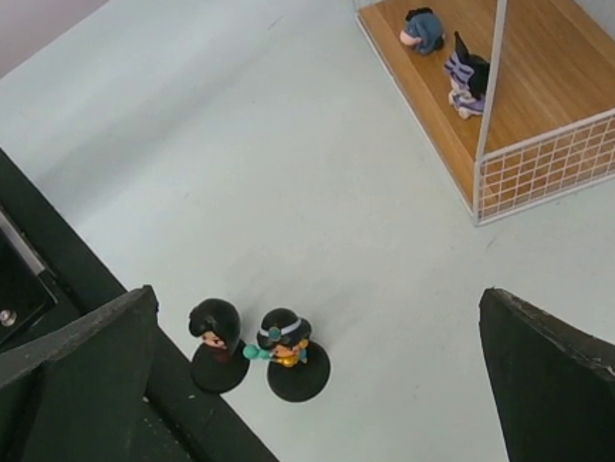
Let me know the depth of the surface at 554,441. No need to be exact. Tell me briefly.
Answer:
10 centimetres or so.
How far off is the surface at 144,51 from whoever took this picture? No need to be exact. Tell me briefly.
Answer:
Somewhere near 66 centimetres.
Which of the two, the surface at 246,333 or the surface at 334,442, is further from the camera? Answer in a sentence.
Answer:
The surface at 246,333 is the farther one.
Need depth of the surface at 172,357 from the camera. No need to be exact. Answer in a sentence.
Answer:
The depth is 44 centimetres.
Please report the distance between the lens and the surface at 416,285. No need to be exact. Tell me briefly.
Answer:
Close to 42 centimetres.
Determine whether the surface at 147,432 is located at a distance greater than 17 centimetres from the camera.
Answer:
yes
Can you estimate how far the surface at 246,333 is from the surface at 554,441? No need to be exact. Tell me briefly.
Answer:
Looks like 34 centimetres.
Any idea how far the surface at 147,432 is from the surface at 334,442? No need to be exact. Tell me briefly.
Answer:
Just about 14 centimetres.
